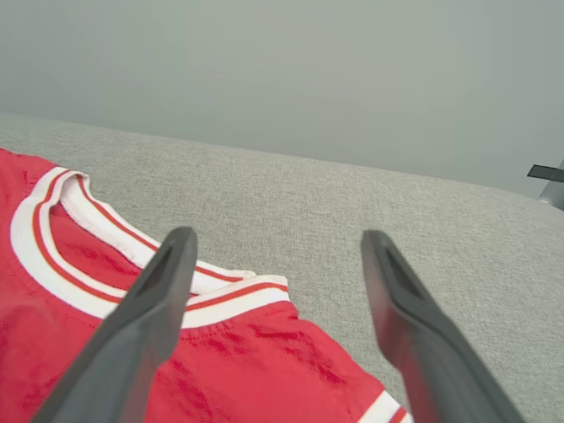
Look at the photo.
[request] For the log: distance between pixel x=327, y=5 and the grey wall seen at x=231, y=11?
[reply] ~0.115 meters
[request] Range to the grey wall seen at x=231, y=11?
[reply] Close to 0.491 meters.
[request] Distance of pixel x=523, y=136 from the lens?
[reply] Pixel x=523, y=136 sits about 0.576 meters away.
[request] What's the distance between pixel x=358, y=42 and pixel x=523, y=136?
[reply] Straight line: 0.268 meters.
[request] the depth at pixel x=460, y=239?
[reply] I'd estimate 0.300 meters.
